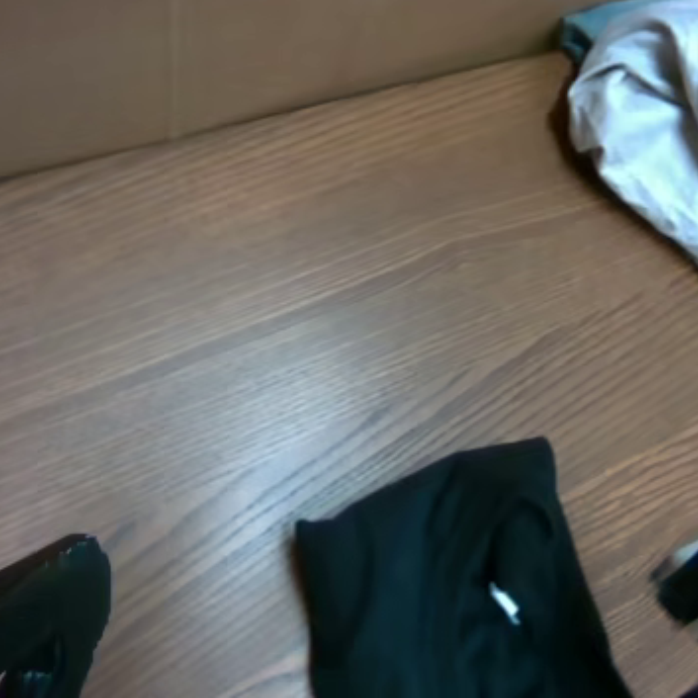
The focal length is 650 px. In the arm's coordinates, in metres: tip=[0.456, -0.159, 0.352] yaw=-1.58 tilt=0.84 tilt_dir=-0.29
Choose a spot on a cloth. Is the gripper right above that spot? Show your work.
Cloth: pixel (449, 602)
Where the gripper would land: (252, 571)
Error right in the image: about 0.134 m
Error up in the image: about -0.019 m
Image right, in the arm's axes = (cos(yaw), sin(yaw)) = (cos(-1.58), sin(-1.58)) = (-0.009, -1.000)
Image up, in the arm's axes = (-sin(yaw), cos(yaw)) = (1.000, -0.009)
Move = error right * image right + error up * image up = 0.134 * (-0.009, -1.000) + (-0.019) * (1.000, -0.009) = (-0.020, -0.134) m
New position = tip + move = (0.456, -0.159) + (-0.020, -0.134) = (0.436, -0.293) m
Distance to move = sqrt((-0.020)^2 + (-0.134)^2) = 0.135 m
Lined up (within 0.02 m)? 0.135 >= 0.02, so no
